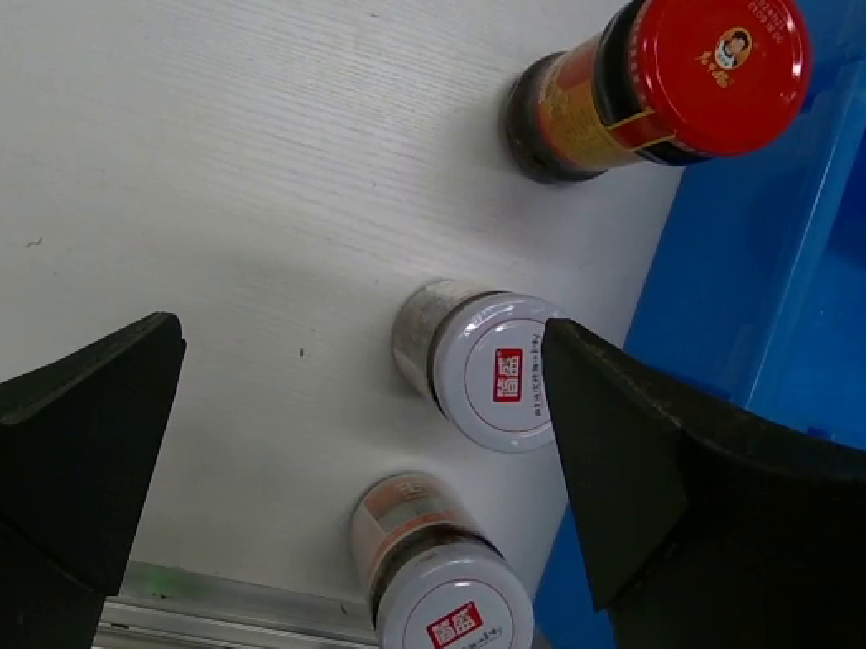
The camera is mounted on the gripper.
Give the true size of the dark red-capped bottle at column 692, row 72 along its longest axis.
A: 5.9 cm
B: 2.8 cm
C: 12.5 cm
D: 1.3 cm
C
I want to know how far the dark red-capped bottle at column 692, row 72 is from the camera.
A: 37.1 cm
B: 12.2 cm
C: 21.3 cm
C
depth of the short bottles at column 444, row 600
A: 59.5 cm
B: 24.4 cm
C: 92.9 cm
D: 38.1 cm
B
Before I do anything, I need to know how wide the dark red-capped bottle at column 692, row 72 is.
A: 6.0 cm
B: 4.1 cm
A
